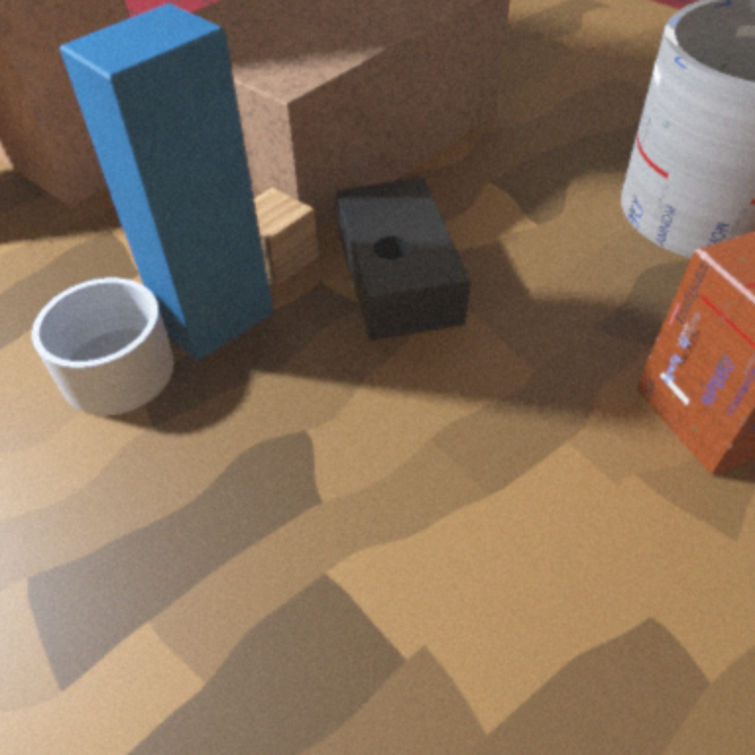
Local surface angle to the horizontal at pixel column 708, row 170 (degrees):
88 degrees
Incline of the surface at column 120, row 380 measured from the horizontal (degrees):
89 degrees
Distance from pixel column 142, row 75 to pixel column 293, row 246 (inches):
4.3 in
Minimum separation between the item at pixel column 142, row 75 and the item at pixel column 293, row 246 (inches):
0.4 in
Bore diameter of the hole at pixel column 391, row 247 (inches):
0.6 in
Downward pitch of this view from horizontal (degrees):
49 degrees
